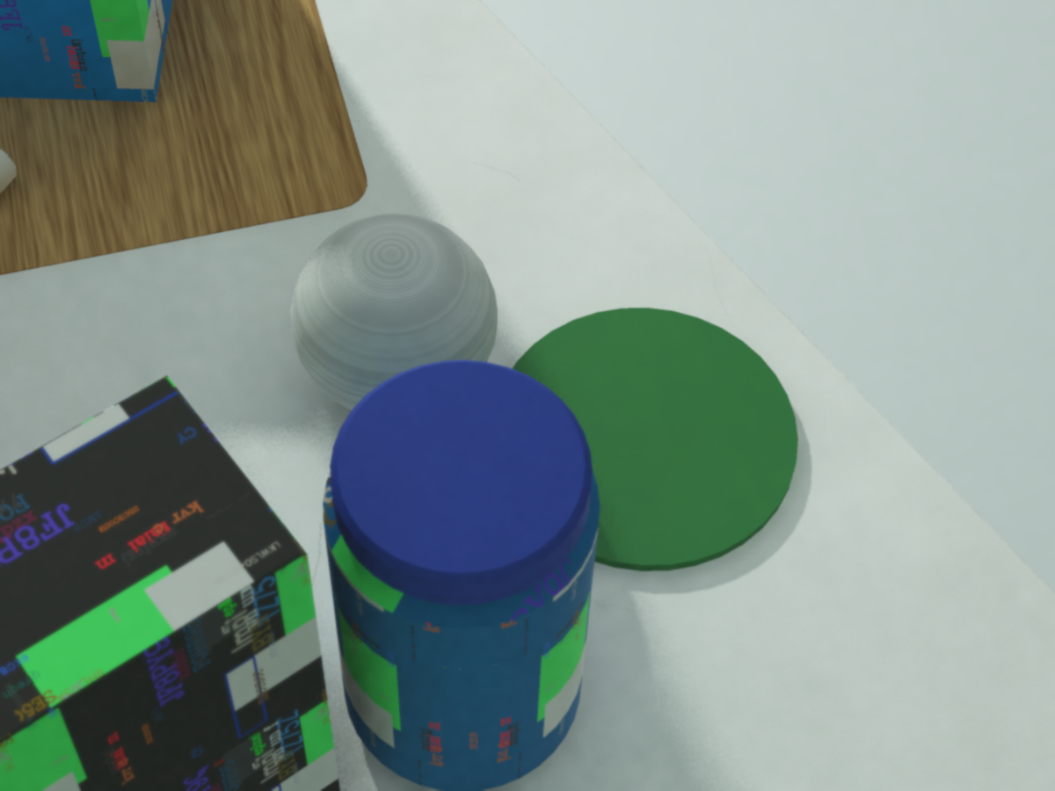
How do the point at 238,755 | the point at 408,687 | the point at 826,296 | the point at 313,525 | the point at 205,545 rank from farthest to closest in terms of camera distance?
the point at 826,296 → the point at 313,525 → the point at 408,687 → the point at 238,755 → the point at 205,545

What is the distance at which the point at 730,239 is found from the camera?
1.769 meters

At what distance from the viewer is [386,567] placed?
19.33 inches

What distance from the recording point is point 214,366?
2.218ft

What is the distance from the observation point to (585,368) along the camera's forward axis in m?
0.674

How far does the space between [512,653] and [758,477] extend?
16.1cm

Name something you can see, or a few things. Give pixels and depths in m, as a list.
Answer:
- ball [389, 304]: 0.615 m
- coaster [671, 432]: 0.661 m

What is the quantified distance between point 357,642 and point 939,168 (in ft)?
4.525

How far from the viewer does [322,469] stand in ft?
2.148

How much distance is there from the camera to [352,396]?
63.1 centimetres

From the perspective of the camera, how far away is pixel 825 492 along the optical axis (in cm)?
65.5

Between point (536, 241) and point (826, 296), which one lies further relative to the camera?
point (826, 296)

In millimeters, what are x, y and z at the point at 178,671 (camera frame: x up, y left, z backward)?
(-61, 78, -448)

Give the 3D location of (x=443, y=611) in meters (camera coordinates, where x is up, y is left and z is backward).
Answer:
(-0.054, 0.021, -0.500)

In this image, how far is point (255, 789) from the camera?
0.522 metres

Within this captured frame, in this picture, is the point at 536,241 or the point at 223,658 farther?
the point at 536,241

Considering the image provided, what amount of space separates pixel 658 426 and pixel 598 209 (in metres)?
0.096

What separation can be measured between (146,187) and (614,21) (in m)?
1.247
